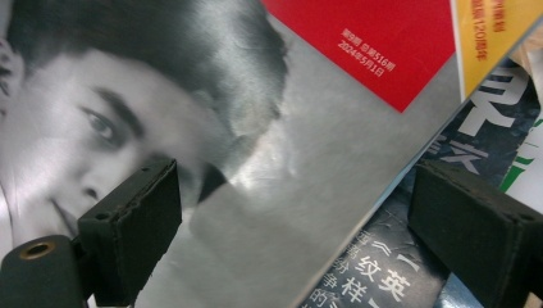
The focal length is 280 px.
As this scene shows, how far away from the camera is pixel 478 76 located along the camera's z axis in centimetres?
9.2

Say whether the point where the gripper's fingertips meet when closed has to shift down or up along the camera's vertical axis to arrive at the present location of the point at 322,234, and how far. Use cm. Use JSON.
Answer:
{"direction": "down", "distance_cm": 1.9}

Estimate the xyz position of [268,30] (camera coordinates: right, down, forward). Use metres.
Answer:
(-0.001, -0.044, 0.097)

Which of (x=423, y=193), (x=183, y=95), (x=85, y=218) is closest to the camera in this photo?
(x=85, y=218)

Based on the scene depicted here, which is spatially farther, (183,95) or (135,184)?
(183,95)

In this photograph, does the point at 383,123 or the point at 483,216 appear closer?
the point at 483,216

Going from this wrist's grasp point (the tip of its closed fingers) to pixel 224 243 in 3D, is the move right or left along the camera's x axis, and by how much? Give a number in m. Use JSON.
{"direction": "left", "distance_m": 0.026}

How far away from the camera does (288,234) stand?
97 millimetres

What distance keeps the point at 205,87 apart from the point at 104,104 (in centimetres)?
4.2

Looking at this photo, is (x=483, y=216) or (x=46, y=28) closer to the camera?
(x=483, y=216)

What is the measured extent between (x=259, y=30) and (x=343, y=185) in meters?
0.062

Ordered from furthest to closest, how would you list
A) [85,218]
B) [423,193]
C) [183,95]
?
[183,95]
[423,193]
[85,218]

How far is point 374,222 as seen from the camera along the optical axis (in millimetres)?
99

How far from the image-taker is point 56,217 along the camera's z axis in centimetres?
11.6

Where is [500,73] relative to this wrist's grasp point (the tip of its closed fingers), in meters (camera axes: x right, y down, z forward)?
(0.095, -0.045, 0.012)

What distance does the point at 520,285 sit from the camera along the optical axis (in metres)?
0.057

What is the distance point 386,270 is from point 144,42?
4.68 inches

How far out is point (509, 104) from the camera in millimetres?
114

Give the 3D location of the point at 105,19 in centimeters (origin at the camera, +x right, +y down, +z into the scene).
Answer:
(-6.3, -5.2, 10.6)

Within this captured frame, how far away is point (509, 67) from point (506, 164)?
2.13 inches

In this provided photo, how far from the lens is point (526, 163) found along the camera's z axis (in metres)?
0.115

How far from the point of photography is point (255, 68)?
0.315 feet

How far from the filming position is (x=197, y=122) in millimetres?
105

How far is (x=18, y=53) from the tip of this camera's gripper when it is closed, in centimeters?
12.2

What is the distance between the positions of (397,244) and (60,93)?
141mm

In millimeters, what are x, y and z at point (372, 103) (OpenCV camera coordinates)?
(35, -18, 96)

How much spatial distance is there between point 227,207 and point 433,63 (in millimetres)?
88
